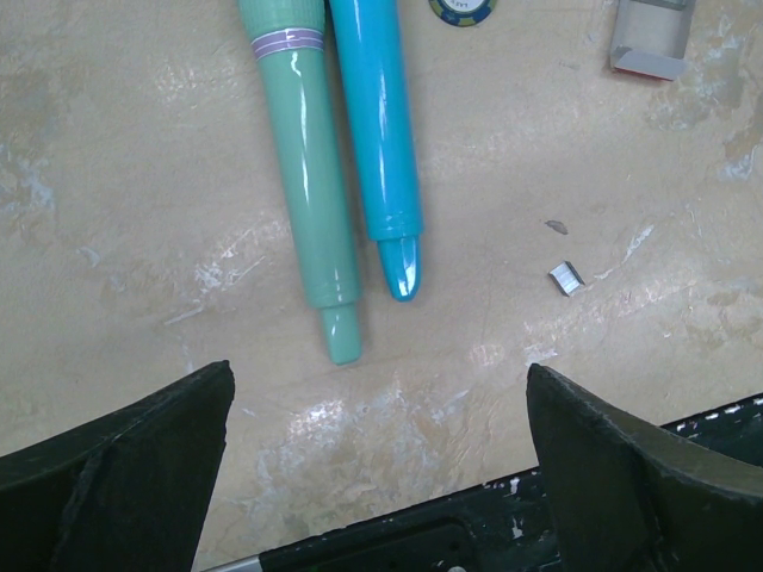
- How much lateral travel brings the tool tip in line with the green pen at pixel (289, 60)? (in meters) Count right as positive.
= -0.050
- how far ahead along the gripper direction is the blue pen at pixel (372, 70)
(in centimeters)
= 17.2
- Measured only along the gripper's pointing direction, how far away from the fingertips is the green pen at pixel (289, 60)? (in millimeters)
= 172
